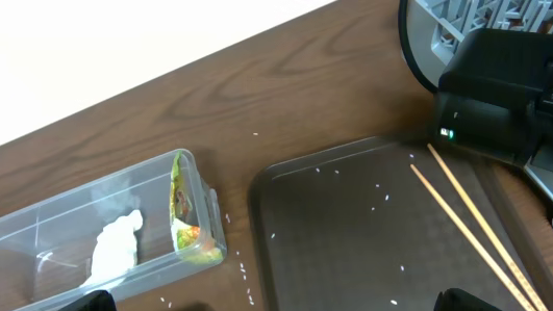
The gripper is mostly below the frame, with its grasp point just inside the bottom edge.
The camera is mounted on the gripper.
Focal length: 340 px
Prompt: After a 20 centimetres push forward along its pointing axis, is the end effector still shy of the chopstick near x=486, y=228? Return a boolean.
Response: True

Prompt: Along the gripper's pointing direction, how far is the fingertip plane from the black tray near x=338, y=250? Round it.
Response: 26 centimetres.

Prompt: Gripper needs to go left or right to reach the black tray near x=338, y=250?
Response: Right.

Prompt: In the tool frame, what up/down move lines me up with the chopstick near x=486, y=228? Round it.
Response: Down: 14 centimetres.

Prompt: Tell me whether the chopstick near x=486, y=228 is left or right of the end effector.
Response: Right.

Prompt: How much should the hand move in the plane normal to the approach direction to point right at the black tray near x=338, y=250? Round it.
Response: Right: 7 centimetres / down: 18 centimetres.

